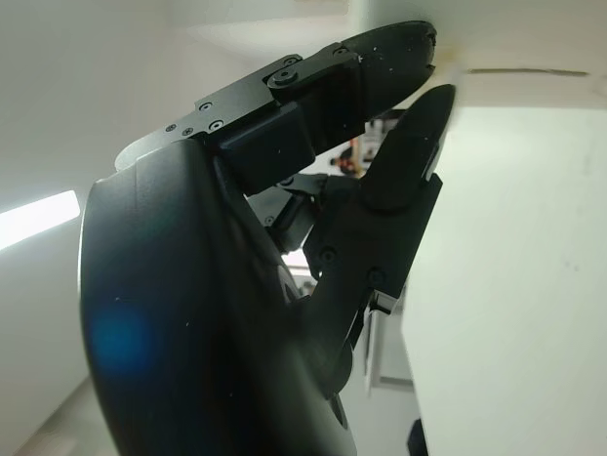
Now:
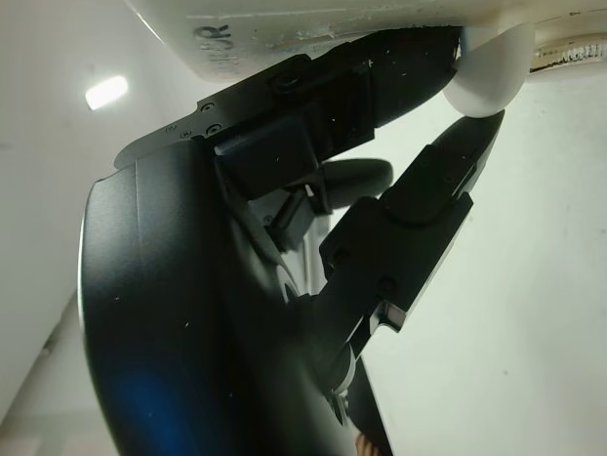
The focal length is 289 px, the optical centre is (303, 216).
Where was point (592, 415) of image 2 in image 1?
out of view
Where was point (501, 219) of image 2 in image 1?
out of view
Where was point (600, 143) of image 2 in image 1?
out of view
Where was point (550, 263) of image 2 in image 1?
out of view
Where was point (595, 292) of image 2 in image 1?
out of view
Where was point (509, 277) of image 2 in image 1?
out of view
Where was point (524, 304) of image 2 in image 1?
out of view
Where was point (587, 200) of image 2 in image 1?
out of view
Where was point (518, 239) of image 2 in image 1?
out of view
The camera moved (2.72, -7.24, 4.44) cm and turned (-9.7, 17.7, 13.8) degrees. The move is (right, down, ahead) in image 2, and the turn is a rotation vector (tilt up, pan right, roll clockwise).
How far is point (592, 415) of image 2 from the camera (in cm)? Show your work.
In image 1: out of view, so can't triangulate
Depth ≈ 14.1 cm
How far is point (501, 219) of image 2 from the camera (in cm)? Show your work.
In image 1: out of view, so can't triangulate
Depth ≈ 17.0 cm
